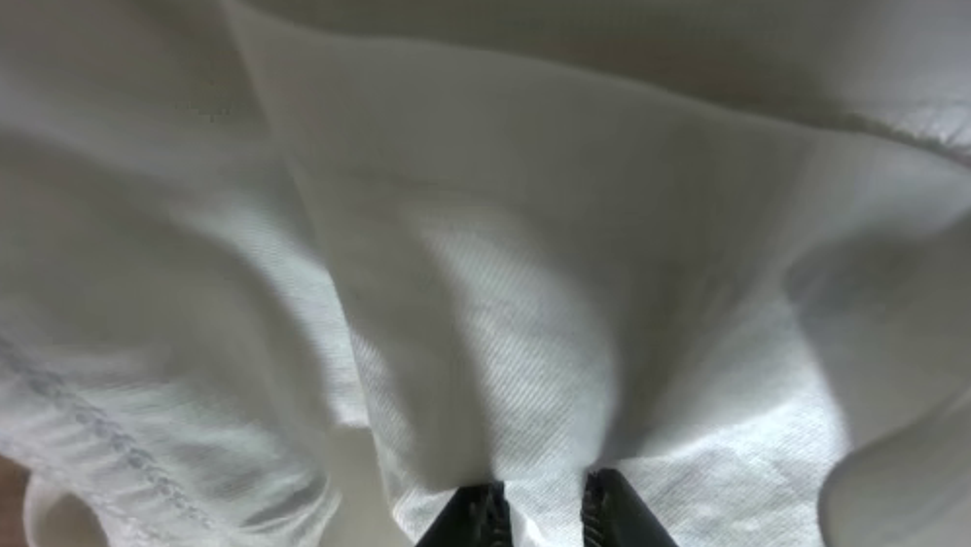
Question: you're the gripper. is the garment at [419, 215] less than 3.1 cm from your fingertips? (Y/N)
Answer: N

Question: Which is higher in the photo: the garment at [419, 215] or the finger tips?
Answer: the garment at [419, 215]

